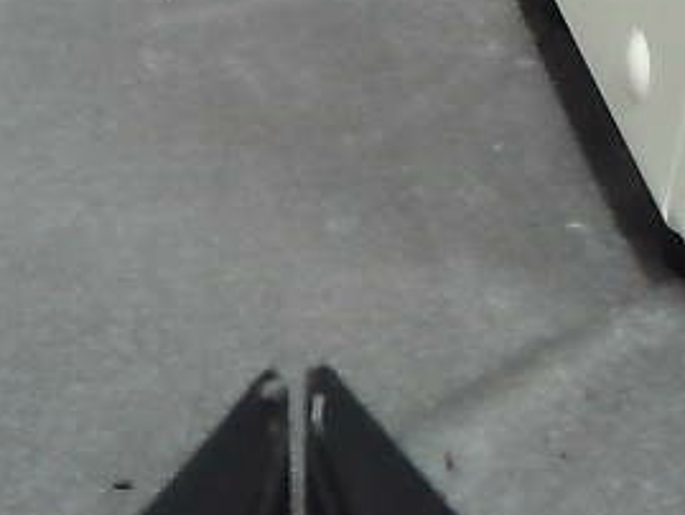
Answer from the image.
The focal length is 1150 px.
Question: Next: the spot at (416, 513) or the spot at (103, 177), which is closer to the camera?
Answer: The spot at (416, 513).

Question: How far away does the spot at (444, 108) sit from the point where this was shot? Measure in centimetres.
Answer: 38.7cm.

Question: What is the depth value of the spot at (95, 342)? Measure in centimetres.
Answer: 29.6cm.

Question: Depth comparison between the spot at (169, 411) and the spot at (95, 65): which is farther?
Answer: The spot at (95, 65).

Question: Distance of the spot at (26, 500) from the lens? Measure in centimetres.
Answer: 25.9cm.

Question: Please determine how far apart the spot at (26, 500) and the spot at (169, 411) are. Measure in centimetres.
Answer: 3.8cm.

